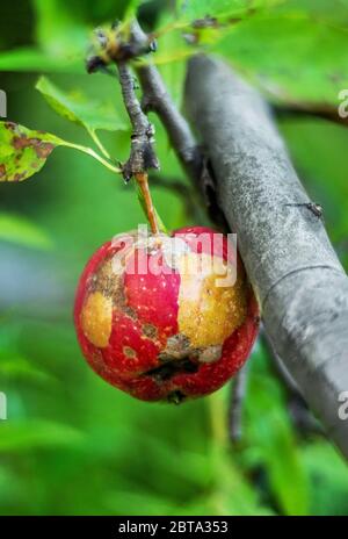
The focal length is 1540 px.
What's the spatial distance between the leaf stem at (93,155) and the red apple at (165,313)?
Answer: 60 millimetres
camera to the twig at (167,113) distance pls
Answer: 591 millimetres
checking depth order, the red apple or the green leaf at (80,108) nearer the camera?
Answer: the red apple
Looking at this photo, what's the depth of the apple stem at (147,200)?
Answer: 517 millimetres
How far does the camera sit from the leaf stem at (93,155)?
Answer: 523 millimetres
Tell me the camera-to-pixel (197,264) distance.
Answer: 520 millimetres
